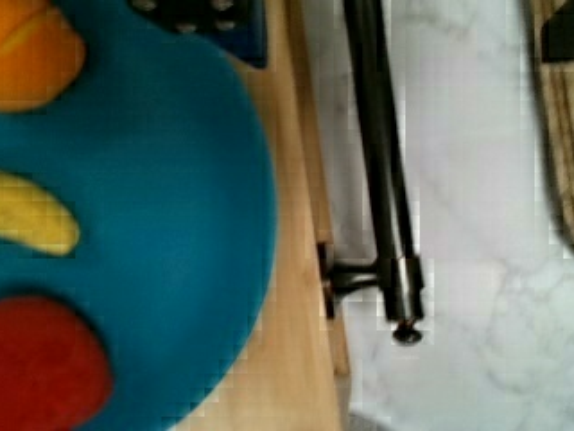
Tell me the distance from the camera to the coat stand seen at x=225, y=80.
I can't see the coat stand here.
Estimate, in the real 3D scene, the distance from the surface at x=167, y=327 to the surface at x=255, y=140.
Approx. 10.1 centimetres.
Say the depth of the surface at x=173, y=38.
Approx. 25.4 centimetres.
